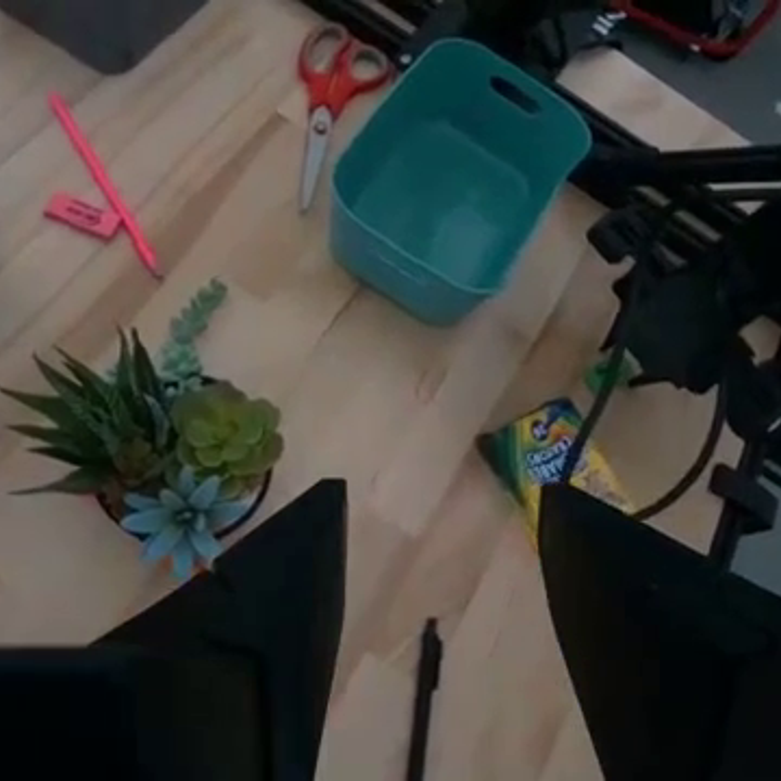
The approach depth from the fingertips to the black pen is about 0.274 meters.
